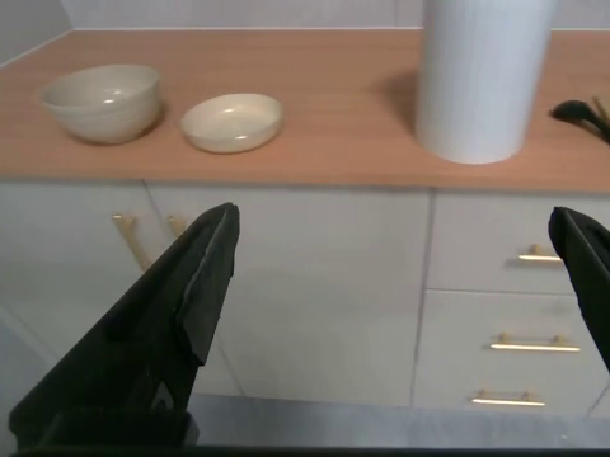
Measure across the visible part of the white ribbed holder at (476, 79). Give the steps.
Real size ~ 13.0 cm
Edges: (418, 75), (536, 84)
Size in pixels = sqrt((536 - 418)**2 + (84 - 75)**2) = 118 px
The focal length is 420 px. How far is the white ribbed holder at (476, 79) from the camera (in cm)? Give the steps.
Depth = focal length * real size / size in pixels = 420 * 13.0 / 118 = 46.3 cm
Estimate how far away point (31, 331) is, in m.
0.87
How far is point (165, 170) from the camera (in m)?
0.50
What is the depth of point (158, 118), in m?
0.61
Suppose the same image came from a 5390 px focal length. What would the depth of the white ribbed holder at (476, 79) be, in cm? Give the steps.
Depth = focal length * real size / size in pixels = 5390 * 13.0 / 118 = 593.8 cm
